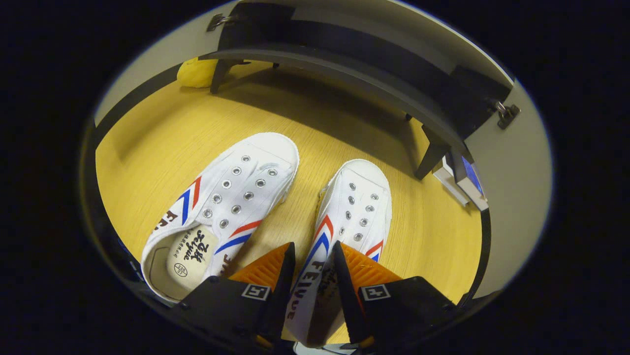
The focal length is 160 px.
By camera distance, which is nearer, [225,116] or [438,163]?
[225,116]

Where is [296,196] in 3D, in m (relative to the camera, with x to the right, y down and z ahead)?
(-0.022, 0.019, 0.166)

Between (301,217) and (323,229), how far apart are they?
40 mm

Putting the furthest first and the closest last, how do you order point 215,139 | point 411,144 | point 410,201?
point 411,144
point 410,201
point 215,139

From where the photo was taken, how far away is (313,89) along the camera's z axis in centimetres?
30.7

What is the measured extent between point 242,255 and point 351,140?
23.2cm

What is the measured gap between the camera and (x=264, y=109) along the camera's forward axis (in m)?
0.227

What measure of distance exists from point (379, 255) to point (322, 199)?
0.083 metres

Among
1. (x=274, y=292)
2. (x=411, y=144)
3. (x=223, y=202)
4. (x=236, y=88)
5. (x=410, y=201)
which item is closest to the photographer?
(x=274, y=292)

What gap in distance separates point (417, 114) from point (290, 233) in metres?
0.206

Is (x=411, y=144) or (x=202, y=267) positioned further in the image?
(x=411, y=144)

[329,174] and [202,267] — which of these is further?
[329,174]

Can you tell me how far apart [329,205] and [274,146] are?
82mm

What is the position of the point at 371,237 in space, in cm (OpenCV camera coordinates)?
(5.0, 5.8, 12.9)

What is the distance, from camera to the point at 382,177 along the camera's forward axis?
6.80 inches

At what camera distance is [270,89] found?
0.872 feet

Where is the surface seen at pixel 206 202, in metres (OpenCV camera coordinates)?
(-0.088, 0.020, 0.103)

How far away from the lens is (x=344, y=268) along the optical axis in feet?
0.303

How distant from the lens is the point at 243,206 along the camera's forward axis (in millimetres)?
109

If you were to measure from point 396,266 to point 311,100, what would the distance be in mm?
347

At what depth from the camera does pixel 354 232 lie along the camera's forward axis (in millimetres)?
131

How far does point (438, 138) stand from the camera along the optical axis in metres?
0.182

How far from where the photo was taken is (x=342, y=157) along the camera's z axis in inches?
8.47
